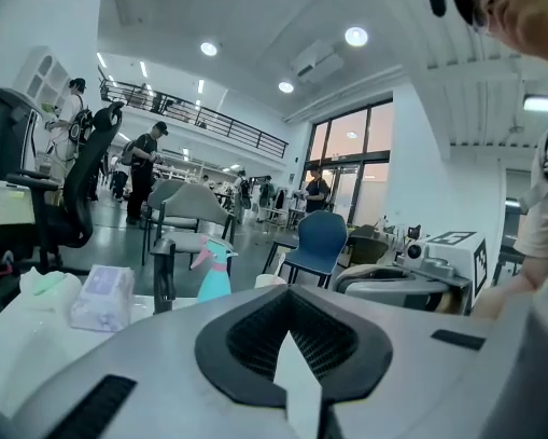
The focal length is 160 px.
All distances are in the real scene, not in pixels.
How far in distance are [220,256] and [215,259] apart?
0.041ft

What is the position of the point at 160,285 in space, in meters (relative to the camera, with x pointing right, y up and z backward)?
(-0.193, -0.115, -0.243)

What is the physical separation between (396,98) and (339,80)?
2.199 m

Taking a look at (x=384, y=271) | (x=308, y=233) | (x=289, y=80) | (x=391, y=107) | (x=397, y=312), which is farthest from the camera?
(x=289, y=80)

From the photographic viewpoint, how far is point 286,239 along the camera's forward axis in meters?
1.743

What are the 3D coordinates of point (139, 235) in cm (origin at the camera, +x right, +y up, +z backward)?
(-181.9, -24.6, -187.9)

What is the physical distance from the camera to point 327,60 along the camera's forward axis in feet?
10.471

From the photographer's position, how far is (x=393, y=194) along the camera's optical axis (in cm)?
294.6

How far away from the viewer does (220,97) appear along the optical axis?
18.419ft

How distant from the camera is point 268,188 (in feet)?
19.212

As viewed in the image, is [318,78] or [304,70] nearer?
[304,70]

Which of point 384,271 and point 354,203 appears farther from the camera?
point 354,203

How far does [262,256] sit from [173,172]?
551.7cm

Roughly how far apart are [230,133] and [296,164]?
9.036ft

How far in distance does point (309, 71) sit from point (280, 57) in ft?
3.698

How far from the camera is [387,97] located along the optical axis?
10.526 feet

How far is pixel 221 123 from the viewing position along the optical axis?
5341 millimetres

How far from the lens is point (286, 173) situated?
21.106 ft

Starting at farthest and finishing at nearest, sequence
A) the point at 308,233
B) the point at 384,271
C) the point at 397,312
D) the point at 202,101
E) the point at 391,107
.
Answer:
the point at 202,101
the point at 391,107
the point at 308,233
the point at 384,271
the point at 397,312

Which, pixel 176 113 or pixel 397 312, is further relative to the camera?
pixel 176 113

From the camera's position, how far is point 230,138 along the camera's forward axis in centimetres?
535.2

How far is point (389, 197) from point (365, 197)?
0.861 meters

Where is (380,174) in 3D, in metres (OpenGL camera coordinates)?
(2.701, 1.121, -3.546)
